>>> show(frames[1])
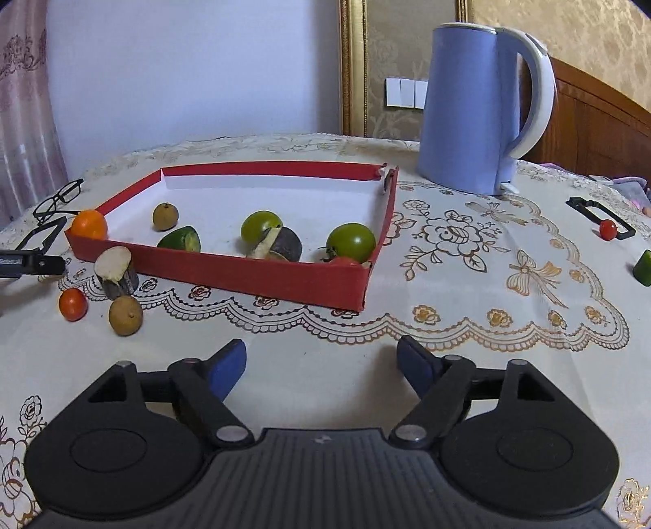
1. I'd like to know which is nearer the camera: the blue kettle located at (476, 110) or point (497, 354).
point (497, 354)
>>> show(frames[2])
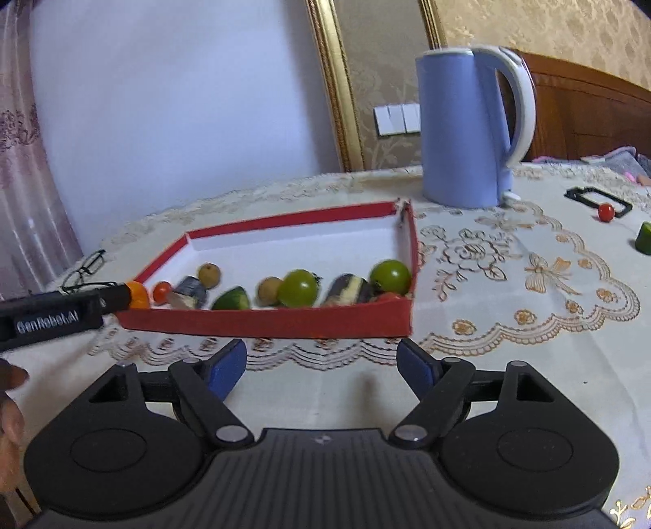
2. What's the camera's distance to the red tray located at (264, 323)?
around 22.7 centimetres
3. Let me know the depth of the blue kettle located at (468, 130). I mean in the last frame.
around 33.6 centimetres
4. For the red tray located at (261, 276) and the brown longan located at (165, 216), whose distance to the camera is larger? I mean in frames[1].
the brown longan
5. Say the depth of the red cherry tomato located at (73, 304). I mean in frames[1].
around 17.4 centimetres
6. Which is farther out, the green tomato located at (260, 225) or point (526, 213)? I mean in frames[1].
point (526, 213)
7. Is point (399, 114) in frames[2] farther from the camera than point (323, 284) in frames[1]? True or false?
true
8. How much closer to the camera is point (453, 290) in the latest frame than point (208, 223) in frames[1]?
4.6 centimetres
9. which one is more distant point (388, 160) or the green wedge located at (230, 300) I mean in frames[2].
point (388, 160)
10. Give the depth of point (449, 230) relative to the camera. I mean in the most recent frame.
around 34.1 centimetres
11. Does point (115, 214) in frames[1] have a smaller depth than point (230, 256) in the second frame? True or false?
true
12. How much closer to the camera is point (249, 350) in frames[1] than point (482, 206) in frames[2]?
21.2 centimetres
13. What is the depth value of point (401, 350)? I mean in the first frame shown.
around 13.6 centimetres
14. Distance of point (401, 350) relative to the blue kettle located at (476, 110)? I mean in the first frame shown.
around 31.8 centimetres
